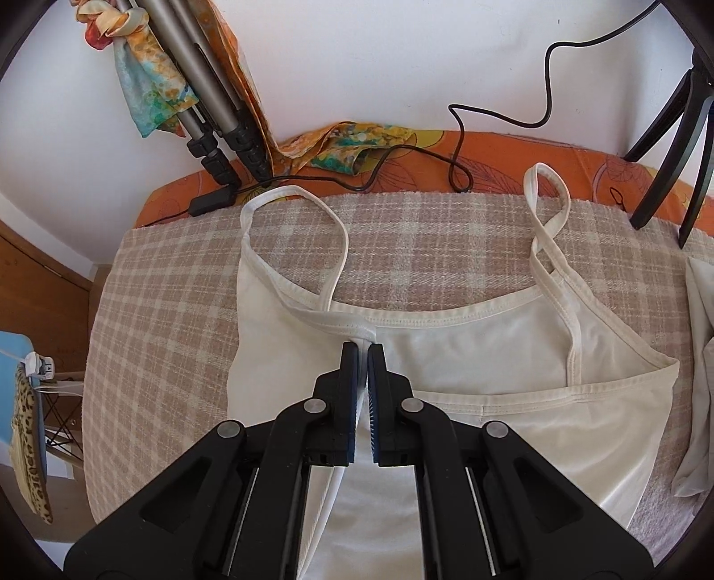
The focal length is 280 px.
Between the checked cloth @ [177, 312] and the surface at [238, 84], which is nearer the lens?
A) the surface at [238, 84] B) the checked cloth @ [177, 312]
A) the surface at [238, 84]
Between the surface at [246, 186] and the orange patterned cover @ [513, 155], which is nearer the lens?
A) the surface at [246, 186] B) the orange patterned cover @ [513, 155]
B) the orange patterned cover @ [513, 155]
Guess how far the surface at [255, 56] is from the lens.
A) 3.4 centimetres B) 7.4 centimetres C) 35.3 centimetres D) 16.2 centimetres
D) 16.2 centimetres
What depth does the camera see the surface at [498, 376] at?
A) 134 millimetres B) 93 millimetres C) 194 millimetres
A) 134 millimetres
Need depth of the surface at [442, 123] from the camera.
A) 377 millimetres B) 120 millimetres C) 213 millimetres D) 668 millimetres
C) 213 millimetres
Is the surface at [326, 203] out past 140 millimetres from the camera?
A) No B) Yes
B) Yes
